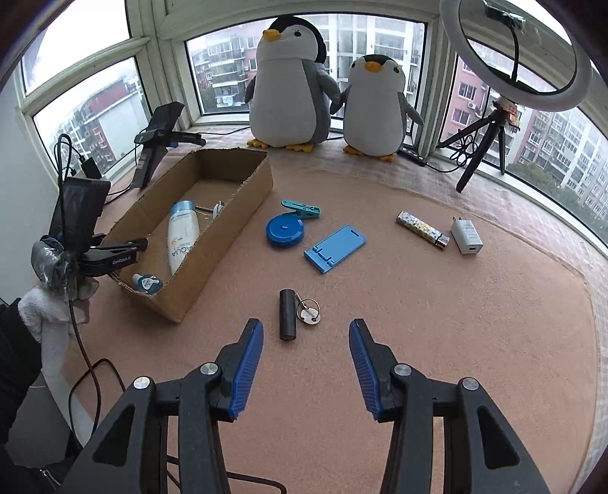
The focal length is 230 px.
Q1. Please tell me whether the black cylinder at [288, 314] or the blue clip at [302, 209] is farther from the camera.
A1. The blue clip

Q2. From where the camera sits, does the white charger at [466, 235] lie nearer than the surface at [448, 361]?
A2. No

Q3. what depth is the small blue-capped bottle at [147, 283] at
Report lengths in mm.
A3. ~244 mm

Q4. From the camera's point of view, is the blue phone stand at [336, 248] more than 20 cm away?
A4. Yes

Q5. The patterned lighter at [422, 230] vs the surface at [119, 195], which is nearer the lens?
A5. The patterned lighter at [422, 230]

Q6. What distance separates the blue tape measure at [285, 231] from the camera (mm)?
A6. ~296 mm

